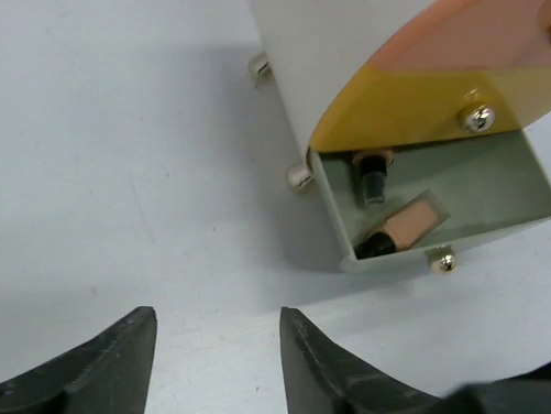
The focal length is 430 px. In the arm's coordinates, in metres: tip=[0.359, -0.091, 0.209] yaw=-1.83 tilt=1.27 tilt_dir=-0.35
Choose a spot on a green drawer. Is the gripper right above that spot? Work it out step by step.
Green drawer: pixel (487, 182)
Where the gripper would land: (156, 379)
Error right in the image ≈ 0.271 m
Error up in the image ≈ 0.169 m
Image right, in the arm's axes = (cos(yaw), sin(yaw)) = (cos(-1.83), sin(-1.83)) = (-0.256, -0.967)
Image up, in the arm's axes = (-sin(yaw), cos(yaw)) = (0.967, -0.256)
Move = error right · image right + error up · image up = 0.271 · (-0.256, -0.967) + 0.169 · (0.967, -0.256) = (0.094, -0.305) m
New position = tip + move = (0.359, -0.091) + (0.094, -0.305) = (0.453, -0.396) m
Length of the move = √(0.094² + (-0.305)²) = 0.319 m
Lined up (within 0.02 m)? 0.319 ≥ 0.02, so no
